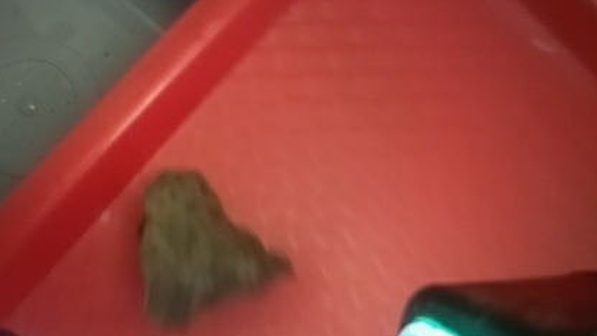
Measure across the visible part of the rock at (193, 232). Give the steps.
Actual size: about 3.3 cm
Opposite edges: (165, 170), (224, 299)
Size in pixels = sqrt((224 - 165)^2 + (299 - 170)^2) = 142 px
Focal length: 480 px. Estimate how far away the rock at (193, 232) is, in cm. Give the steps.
Distance = focal length * actual size / size in pixels = 480 * 3.3 / 142 = 11.2 cm
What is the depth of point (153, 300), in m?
0.108
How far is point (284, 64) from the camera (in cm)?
14.3
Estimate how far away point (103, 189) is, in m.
0.128
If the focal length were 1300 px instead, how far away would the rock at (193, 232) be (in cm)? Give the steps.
Distance = focal length * actual size / size in pixels = 1300 * 3.3 / 142 = 30.2 cm
